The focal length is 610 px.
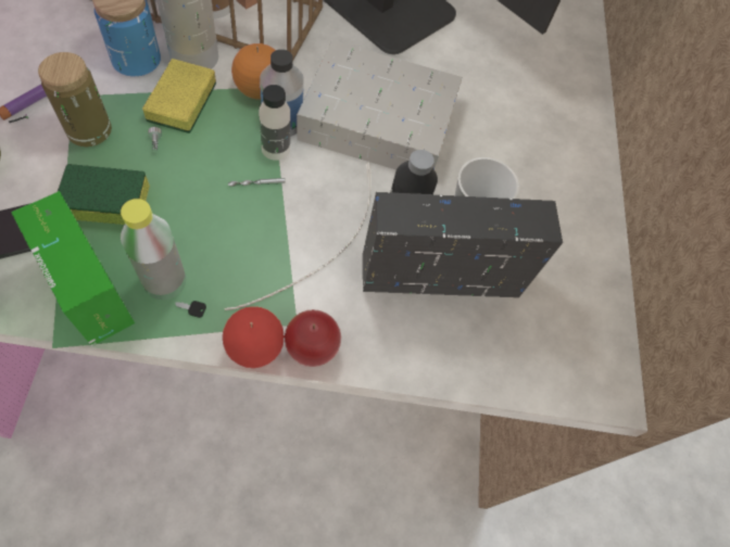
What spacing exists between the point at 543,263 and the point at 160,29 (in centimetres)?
71.3

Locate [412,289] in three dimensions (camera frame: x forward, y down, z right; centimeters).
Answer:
(79.5, 2.1, 6.2)

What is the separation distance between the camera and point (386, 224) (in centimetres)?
67.6

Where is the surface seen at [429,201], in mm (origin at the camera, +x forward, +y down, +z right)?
(696, -83, 74)

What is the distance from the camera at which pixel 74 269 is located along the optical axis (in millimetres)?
657

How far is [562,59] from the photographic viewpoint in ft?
3.42

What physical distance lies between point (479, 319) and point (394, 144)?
0.27 m

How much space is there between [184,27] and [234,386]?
89.1 cm

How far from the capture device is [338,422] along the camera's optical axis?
4.836 feet

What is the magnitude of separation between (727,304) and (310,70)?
67.2 cm

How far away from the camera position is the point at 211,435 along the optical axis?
1426mm

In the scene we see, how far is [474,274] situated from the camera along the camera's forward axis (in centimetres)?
75.8

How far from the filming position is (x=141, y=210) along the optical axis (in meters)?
0.63

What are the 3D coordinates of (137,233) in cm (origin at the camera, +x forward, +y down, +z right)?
(64.3, -4.3, -24.5)

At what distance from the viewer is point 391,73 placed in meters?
0.91

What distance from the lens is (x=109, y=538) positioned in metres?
1.30

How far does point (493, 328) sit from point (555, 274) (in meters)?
0.13

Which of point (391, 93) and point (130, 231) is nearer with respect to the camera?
point (130, 231)

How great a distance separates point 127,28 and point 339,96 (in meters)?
0.31

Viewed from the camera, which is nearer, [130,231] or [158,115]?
[130,231]
